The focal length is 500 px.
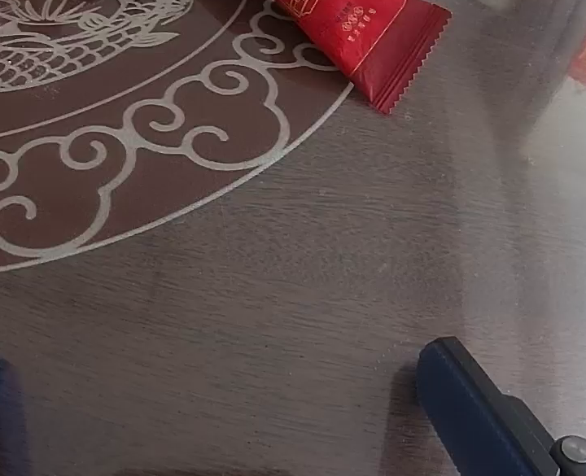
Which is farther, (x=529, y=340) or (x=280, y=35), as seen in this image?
(x=280, y=35)

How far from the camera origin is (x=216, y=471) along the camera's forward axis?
0.102 metres

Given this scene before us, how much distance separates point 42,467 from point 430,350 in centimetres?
9.2

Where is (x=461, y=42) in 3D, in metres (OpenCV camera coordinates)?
(0.077, -0.083, 0.200)

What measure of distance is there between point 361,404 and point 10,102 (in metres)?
0.146

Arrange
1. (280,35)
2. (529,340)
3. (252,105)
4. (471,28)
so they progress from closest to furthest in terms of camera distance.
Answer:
(529,340), (252,105), (280,35), (471,28)

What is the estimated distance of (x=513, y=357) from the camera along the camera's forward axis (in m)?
0.127

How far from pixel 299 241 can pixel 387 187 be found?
0.034 metres

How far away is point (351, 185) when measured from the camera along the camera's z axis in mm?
149

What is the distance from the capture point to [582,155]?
0.175 metres

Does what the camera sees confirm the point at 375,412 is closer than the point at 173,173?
Yes

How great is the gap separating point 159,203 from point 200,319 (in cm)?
3.7

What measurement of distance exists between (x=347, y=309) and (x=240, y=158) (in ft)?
0.182

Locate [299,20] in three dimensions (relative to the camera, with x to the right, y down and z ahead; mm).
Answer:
(4, -79, 173)

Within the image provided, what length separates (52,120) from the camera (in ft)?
0.477

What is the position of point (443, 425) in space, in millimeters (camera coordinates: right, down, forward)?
(35, 42, 103)

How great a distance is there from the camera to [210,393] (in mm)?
111

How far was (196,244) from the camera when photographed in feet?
0.429

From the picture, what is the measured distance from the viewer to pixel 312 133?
0.516ft

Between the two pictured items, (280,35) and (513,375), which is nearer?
(513,375)

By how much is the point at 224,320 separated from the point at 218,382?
16 mm

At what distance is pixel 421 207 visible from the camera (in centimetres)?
14.8

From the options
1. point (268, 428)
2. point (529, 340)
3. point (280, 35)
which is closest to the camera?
point (268, 428)
